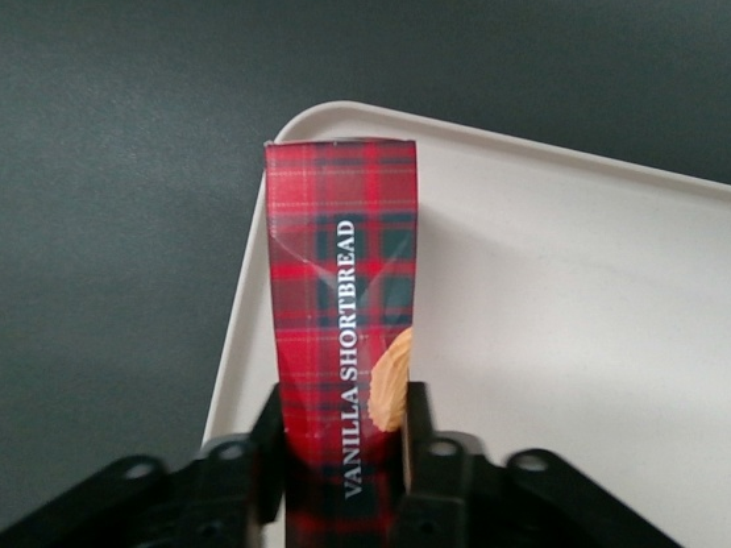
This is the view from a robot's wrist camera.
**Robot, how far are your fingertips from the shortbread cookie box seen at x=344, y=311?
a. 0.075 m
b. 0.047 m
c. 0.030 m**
b

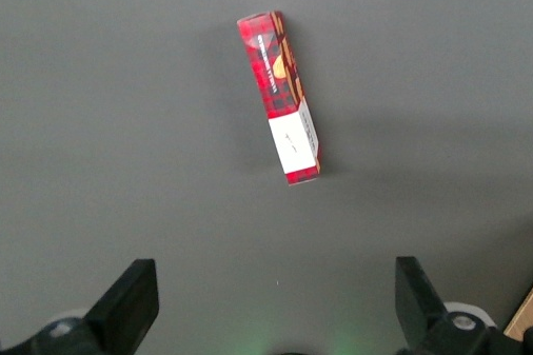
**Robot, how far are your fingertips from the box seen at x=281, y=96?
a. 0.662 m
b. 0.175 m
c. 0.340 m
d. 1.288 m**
c

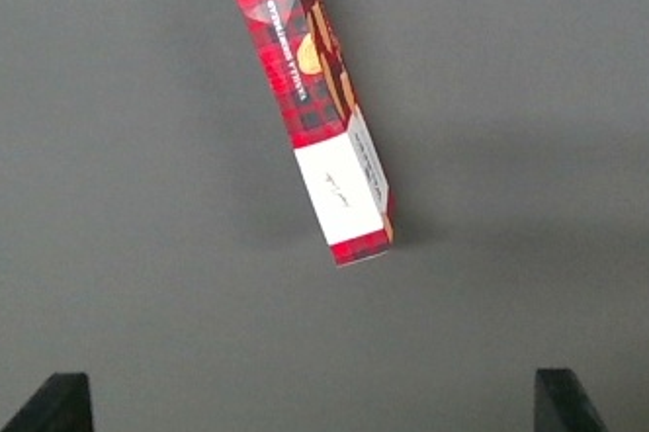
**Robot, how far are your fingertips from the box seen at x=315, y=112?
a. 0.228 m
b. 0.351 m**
b

